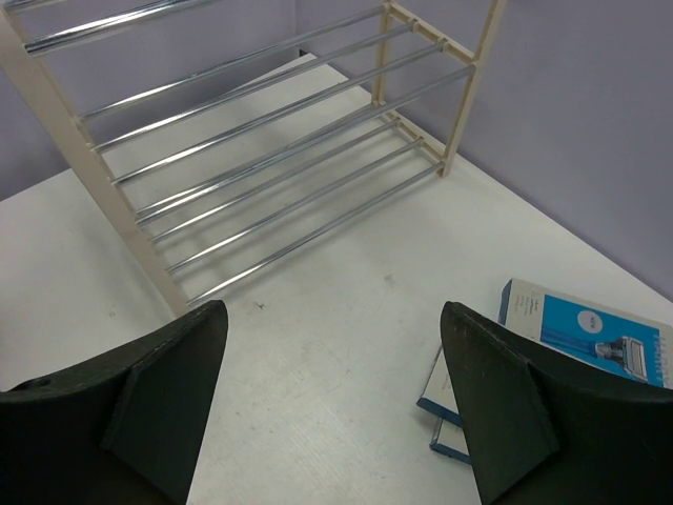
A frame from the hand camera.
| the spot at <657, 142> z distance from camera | 45.1 cm. |
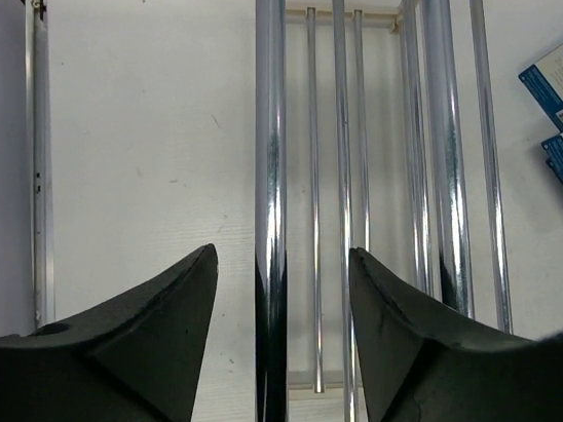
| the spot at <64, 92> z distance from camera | 48.5 cm. |
